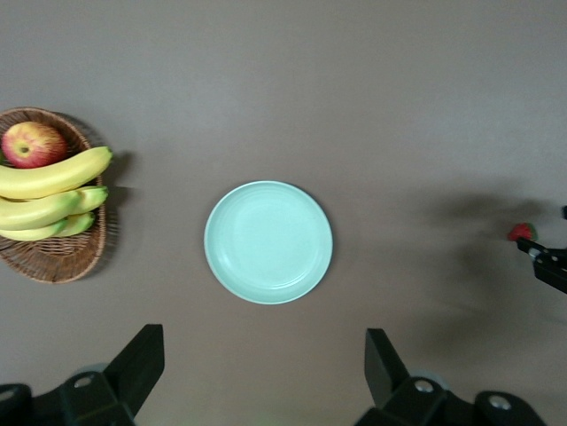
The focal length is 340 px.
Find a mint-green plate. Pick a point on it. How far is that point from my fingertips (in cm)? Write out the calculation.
Where the fingertips would meet: at (264, 346), depth ≈ 16.4 cm
Mint-green plate: at (268, 237), depth ≈ 55.3 cm
Forward = object depth − fingertip depth = 55.3 − 16.4 = 38.9 cm
Right of the fingertips ≈ -1.8 cm
Down from the fingertips ≈ -2.9 cm
Distance = √(forward² + right² + down²) = √(38.9² + (-1.8)² + (-2.9)²) = 39.0 cm
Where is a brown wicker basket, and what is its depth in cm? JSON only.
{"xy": [54, 261], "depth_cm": 57.8}
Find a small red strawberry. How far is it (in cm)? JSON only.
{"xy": [524, 230], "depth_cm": 51.3}
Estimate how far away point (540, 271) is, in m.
0.420
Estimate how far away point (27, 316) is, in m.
0.621
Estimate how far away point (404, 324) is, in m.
0.571
